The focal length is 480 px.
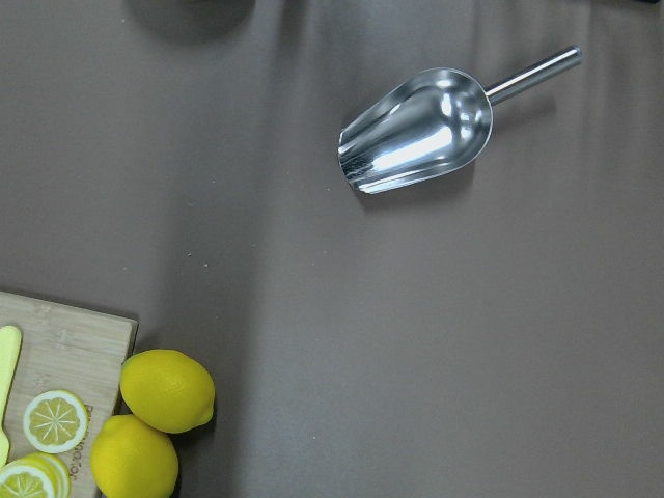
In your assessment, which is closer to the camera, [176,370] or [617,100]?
[176,370]

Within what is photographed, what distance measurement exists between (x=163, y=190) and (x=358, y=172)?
19.6 cm

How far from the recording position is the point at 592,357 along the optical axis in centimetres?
48.3

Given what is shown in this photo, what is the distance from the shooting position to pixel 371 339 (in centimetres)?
47.8

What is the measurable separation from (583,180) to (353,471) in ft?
1.229

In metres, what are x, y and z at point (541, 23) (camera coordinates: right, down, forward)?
(0.216, -0.233, 0.498)

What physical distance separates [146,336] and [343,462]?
0.755ft

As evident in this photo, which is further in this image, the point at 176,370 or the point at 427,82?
the point at 427,82

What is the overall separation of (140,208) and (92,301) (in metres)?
0.103

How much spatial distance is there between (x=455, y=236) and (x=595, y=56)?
9.41 inches

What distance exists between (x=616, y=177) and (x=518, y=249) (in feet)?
0.418

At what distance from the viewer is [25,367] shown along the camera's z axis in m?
0.453

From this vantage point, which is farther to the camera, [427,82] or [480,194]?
[480,194]

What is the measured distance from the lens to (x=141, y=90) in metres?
0.485

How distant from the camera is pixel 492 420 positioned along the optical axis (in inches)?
18.81

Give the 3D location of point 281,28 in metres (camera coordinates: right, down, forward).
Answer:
(-0.053, -0.224, 0.491)

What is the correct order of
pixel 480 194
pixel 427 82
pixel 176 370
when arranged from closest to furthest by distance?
pixel 176 370, pixel 427 82, pixel 480 194

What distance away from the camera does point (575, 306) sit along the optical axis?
0.485m

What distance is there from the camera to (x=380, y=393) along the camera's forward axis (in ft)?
1.562

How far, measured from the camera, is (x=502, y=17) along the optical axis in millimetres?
497

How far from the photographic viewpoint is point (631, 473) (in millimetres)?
479

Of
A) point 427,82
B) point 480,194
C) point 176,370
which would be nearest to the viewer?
point 176,370

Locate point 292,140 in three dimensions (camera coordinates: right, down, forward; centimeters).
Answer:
(-4.2, -10.8, 48.6)
